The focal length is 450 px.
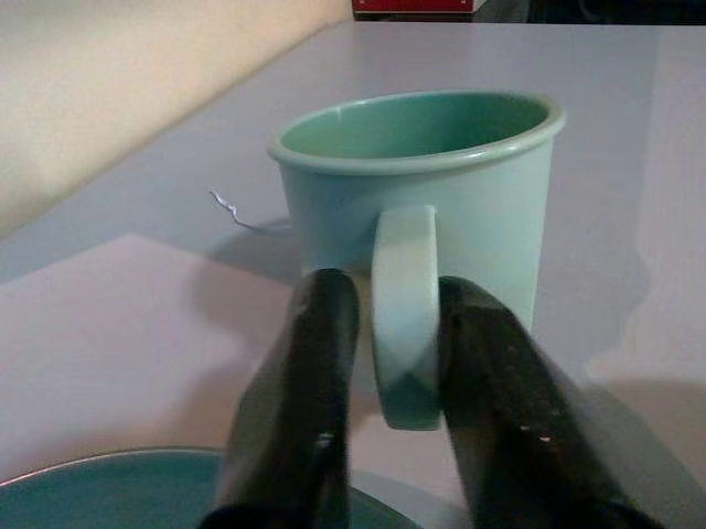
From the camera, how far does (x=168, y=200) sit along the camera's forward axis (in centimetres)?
26.3

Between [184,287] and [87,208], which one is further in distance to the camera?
[87,208]

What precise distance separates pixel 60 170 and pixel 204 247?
152mm

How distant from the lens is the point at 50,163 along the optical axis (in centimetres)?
29.0

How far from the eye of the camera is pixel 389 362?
0.08 metres

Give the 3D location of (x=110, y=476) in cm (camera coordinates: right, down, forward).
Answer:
(-6.4, 5.8, 11.8)

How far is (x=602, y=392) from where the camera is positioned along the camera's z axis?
0.476 feet

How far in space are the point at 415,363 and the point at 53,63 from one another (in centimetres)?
31.3

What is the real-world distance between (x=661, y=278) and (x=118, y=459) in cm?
20.1

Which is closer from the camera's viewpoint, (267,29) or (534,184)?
(534,184)

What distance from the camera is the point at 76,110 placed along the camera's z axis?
296 mm

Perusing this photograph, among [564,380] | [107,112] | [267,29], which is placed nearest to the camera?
[564,380]

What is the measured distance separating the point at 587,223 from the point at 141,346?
20.3 centimetres

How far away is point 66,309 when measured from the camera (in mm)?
201

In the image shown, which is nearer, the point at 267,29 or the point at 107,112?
the point at 107,112

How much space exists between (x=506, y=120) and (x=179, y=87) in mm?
305

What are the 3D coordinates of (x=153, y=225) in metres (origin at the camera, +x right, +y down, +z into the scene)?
(-0.109, -0.019, 0.243)

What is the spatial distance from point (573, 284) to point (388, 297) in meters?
0.13

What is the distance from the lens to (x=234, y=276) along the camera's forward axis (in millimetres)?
204

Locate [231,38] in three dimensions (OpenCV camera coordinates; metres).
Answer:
(-0.111, -0.201, 0.404)

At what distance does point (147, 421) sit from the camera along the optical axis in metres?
0.15

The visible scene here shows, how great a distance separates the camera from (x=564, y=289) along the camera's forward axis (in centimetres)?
18.0

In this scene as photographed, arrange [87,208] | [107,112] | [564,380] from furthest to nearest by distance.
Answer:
[107,112], [87,208], [564,380]
